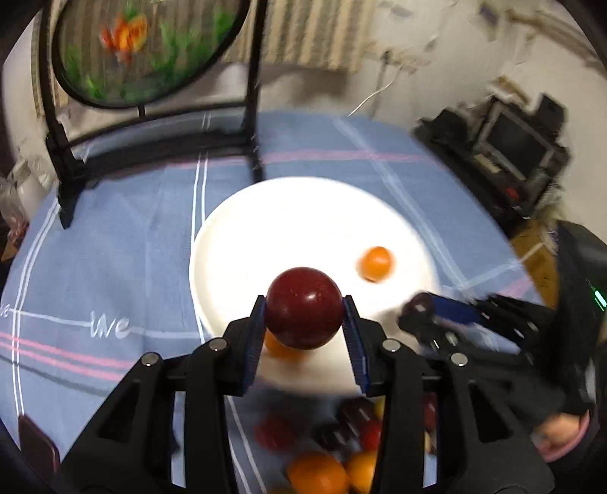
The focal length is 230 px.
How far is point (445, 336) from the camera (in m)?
0.125
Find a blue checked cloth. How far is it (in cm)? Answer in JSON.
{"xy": [133, 236], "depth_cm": 23.4}
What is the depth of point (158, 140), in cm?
28.8
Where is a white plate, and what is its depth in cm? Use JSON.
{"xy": [266, 228], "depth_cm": 27.2}
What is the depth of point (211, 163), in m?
0.356
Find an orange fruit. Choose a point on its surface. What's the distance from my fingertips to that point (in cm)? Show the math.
Where the fingertips would meet: at (303, 301), depth ≈ 13.1 cm
Orange fruit: at (375, 263), depth ≈ 23.0 cm
Forward = object depth - fingertip depth = 23.0 - 13.1 = 9.9 cm
Right of the fingertips ≈ 7.3 cm
Down from the fingertips ≈ -1.2 cm
Total distance = √(forward² + right² + down²) = √(9.9² + 7.3² + (-1.2)²) = 12.4 cm
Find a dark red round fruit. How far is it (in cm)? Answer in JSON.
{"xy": [304, 312], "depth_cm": 10.1}
